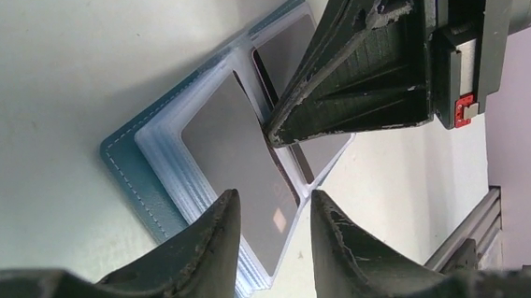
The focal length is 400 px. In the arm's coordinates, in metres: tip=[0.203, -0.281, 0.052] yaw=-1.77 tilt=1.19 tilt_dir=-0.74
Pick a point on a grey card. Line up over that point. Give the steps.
Grey card: at (222, 132)
Where the gripper would land: (192, 195)
Gap right in the image ≈ 0.007 m
Gap up in the image ≈ 0.028 m
Image right, in the arm's axes = (cos(yaw), sin(yaw)) = (cos(-1.77), sin(-1.77)) = (-0.198, -0.980)
Image up, in the arm's axes = (-sin(yaw), cos(yaw)) = (0.980, -0.198)
Move = gap right · image right + gap up · image up = 0.007 · (-0.198, -0.980) + 0.028 · (0.980, -0.198) = (0.026, -0.012) m
Goal = tip + move = (0.203, -0.281) + (0.026, -0.012) = (0.229, -0.293) m
Distance to move = √(0.026² + (-0.012)²) = 0.029 m
Lined up already (within 0.02 m)? 0.029 ≥ 0.02, so no
